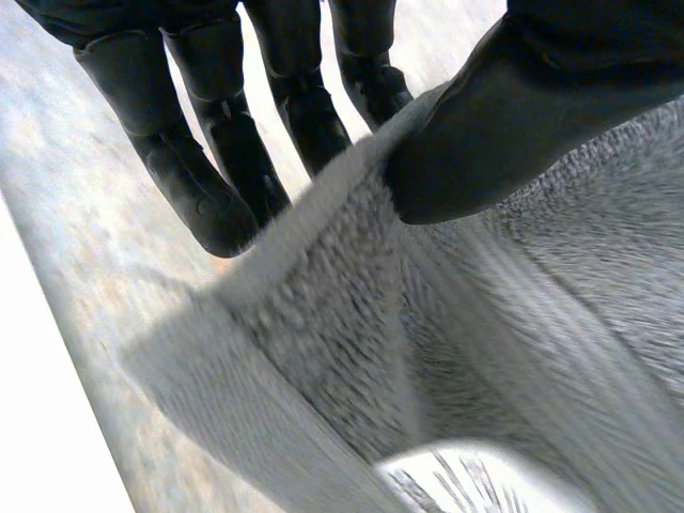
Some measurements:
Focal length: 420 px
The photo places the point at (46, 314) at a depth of 0.511 metres.
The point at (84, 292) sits 0.522 metres from the camera.
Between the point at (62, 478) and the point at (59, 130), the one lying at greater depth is the point at (59, 130).
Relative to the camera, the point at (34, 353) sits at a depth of 0.497 metres.
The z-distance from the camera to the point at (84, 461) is 0.488 metres.
